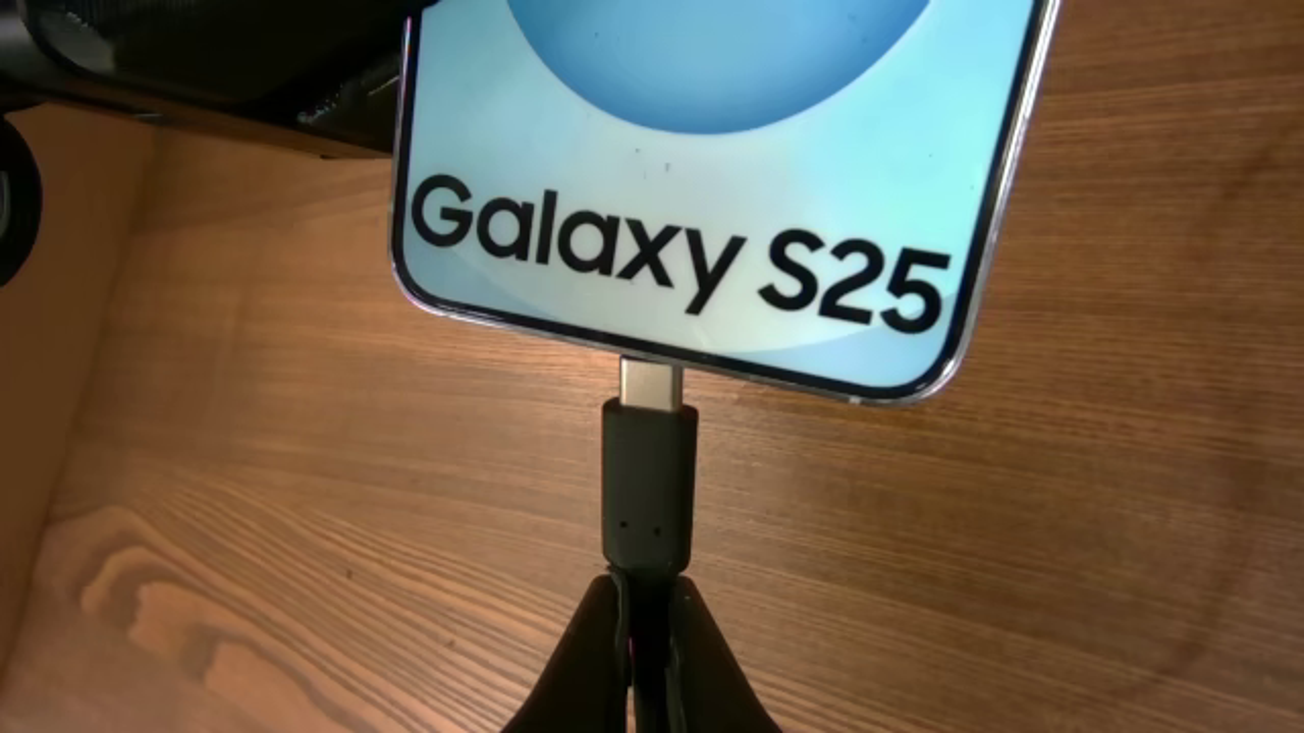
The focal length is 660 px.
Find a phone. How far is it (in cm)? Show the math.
Position in the image: (703, 174)
Endpoints: (394, 201), (1005, 201)
Span in the image = 1005 − 394 = 611 px
Real span ≈ 7.1 cm
Distance = focal length × real span / span in the image = 660 × 7.1 / 611 = 7.7 cm
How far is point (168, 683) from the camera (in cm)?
52.1
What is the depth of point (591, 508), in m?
0.37
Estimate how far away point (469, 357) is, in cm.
43.7
